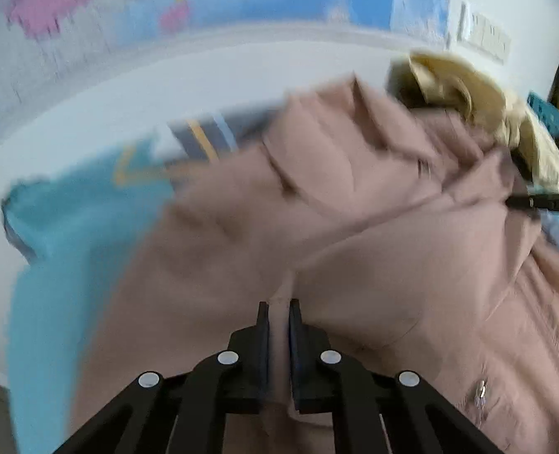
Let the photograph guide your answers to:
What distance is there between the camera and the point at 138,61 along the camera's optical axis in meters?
0.181

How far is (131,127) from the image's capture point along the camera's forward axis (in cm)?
23.3

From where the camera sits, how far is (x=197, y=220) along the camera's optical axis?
0.667ft

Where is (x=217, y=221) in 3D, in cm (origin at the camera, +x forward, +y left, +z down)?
(20.7, 5.1, -0.5)

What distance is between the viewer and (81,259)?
219mm

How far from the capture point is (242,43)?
219mm

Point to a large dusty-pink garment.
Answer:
[358, 229]

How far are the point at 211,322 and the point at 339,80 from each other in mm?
327

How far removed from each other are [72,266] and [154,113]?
194 millimetres

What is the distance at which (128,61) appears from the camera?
0.176 meters

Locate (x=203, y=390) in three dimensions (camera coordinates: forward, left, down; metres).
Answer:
(0.059, 0.021, 0.046)

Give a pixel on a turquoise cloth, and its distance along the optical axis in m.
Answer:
[68, 250], 0.227 m

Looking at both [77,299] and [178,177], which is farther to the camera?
[178,177]

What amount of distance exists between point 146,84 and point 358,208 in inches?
9.61

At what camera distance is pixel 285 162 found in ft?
0.730

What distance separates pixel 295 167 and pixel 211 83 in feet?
0.457

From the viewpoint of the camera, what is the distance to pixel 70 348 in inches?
6.20

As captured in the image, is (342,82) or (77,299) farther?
(342,82)
